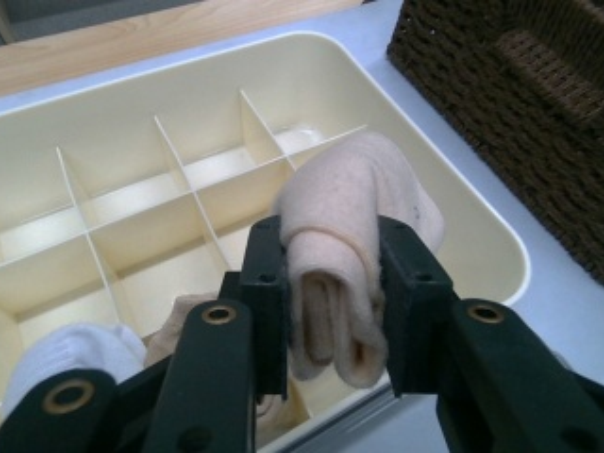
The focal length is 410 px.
Where along the depth axis is the spot at x=255, y=178, counting from the camera in mm?
236 millimeters
From where this photo was taken, how far away is the spot at x=87, y=76 in mm?
343 millimeters
Less than 370 millimeters between the lens and the spot at x=404, y=138? Write 1 for yes and 0 for no.
1
how far away is the spot at x=34, y=355 from the camera in this shot
(in mm)
149 millimeters
Give me the range from the camera to the spot at x=586, y=40. (in mm)
217 millimeters
Report the depth value at the spot at x=597, y=161. (in mm)
244 millimeters
What is the distance between the camera and the spot at x=212, y=261 in mm?
247 millimeters
If you measured straight from the spot at x=212, y=261 to the spot at x=404, y=138 with a ruler, what would you get in mm?
132 millimeters
